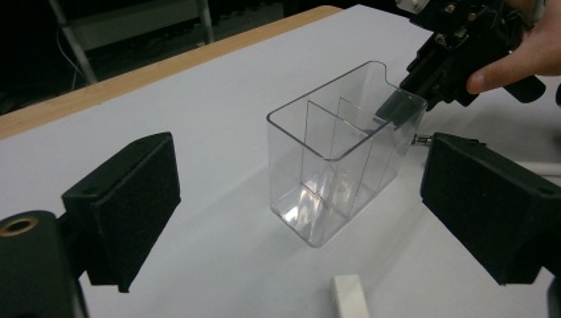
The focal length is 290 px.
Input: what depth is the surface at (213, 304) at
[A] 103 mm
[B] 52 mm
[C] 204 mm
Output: [C] 204 mm
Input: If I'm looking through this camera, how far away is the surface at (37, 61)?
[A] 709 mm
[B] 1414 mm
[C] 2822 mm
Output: [B] 1414 mm
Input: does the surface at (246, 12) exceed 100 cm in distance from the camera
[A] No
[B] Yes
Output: [B] Yes
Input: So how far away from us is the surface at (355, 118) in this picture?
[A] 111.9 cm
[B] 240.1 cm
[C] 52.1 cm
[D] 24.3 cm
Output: [D] 24.3 cm
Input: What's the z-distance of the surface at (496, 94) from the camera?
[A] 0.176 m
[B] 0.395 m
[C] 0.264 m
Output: [B] 0.395 m
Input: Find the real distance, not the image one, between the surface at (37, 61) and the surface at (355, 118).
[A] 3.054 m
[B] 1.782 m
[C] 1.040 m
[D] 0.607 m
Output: [B] 1.782 m
